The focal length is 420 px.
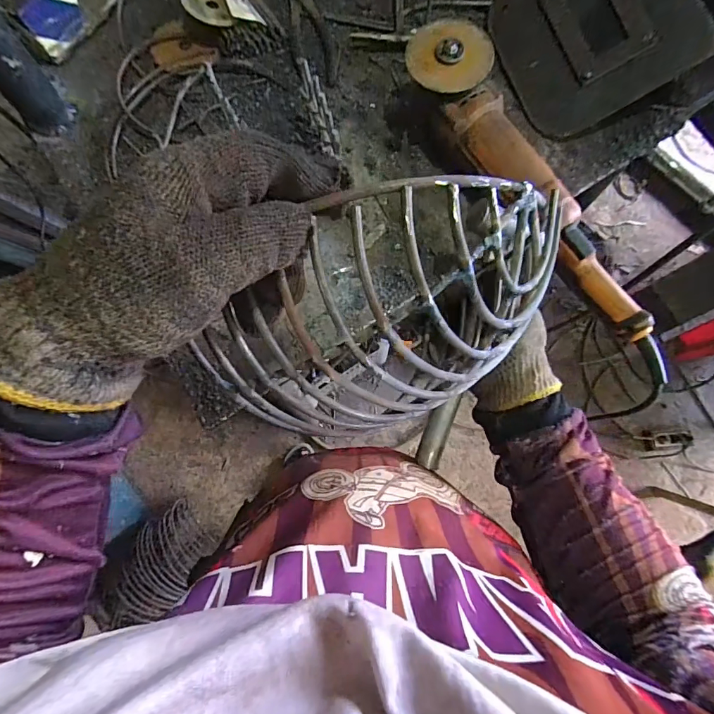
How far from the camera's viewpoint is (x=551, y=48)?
50.5cm

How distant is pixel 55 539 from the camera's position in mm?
216

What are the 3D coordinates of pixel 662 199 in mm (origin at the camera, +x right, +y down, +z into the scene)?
(1029, -529, 1405)

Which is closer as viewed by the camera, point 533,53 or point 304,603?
point 304,603

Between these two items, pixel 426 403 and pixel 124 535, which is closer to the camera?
pixel 426 403

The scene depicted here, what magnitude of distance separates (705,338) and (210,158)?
1.574 metres

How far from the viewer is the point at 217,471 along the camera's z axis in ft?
4.204

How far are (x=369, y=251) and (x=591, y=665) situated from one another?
395 millimetres

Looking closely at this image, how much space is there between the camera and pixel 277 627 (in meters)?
0.176

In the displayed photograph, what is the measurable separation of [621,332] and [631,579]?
227 millimetres

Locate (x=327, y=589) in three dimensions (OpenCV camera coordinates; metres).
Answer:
(-0.017, 0.132, 0.237)

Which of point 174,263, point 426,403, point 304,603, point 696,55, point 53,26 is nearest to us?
point 174,263

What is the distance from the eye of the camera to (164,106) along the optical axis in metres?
0.521

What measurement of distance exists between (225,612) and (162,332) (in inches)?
5.19

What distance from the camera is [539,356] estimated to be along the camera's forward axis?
356mm

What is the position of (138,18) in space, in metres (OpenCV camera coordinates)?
(-0.289, -0.448, 0.553)

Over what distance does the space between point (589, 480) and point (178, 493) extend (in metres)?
1.234

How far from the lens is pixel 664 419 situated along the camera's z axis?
1345 millimetres

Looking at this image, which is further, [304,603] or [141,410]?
[141,410]

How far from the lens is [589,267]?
1.384 ft

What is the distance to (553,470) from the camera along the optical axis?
34.0cm

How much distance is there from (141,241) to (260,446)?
118.8 cm

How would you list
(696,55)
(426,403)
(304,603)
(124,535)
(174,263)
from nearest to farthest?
1. (174,263)
2. (304,603)
3. (426,403)
4. (696,55)
5. (124,535)
